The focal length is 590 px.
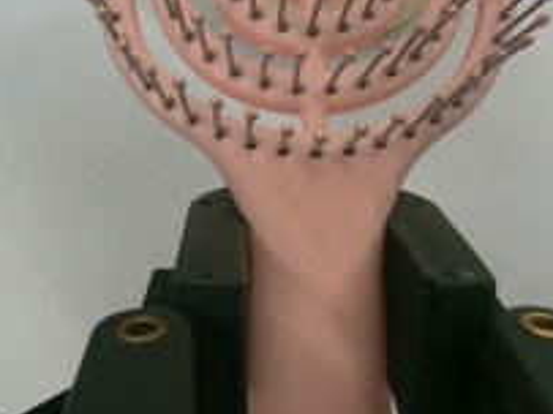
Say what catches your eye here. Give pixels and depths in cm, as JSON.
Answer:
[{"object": "pink hairbrush handle", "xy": [317, 320], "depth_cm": 8.5}]

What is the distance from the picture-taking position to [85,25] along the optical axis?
0.266 meters

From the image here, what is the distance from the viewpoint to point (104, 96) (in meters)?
0.242

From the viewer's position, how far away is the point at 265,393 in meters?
0.084

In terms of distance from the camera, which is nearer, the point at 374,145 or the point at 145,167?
the point at 374,145

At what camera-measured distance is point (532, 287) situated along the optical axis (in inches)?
7.58

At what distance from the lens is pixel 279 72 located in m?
0.083

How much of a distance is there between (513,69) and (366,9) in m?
0.187

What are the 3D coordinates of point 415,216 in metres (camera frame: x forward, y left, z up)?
(0.090, -0.021, -0.002)

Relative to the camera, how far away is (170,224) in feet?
0.684

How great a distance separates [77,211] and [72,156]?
26 mm

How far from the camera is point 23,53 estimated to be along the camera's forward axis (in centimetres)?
25.7

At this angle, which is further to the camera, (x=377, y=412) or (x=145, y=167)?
(x=145, y=167)

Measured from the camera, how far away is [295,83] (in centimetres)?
8.3

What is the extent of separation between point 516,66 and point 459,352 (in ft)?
0.662

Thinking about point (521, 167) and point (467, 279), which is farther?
point (521, 167)

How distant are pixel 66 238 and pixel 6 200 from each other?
30 millimetres

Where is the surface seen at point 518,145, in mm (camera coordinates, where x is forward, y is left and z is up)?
(225, -90, 23)
